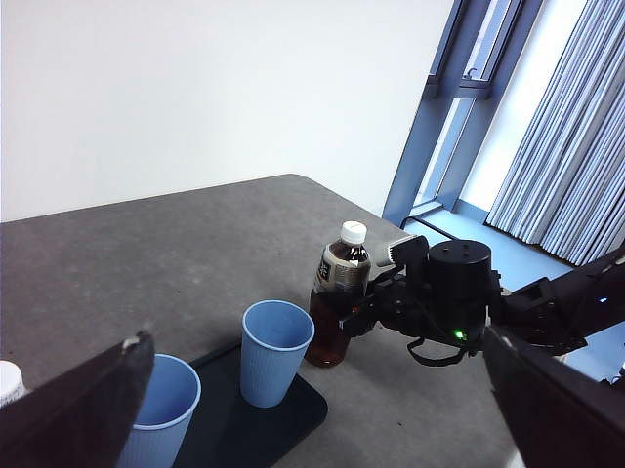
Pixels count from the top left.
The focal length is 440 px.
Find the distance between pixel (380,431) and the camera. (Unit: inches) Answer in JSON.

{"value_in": 22}

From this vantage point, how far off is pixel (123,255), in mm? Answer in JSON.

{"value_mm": 732}

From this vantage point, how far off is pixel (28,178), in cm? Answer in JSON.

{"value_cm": 73}

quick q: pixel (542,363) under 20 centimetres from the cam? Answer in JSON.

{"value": true}

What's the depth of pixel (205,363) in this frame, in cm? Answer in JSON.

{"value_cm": 58}

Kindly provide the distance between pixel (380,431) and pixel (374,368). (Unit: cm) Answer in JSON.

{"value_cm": 11}

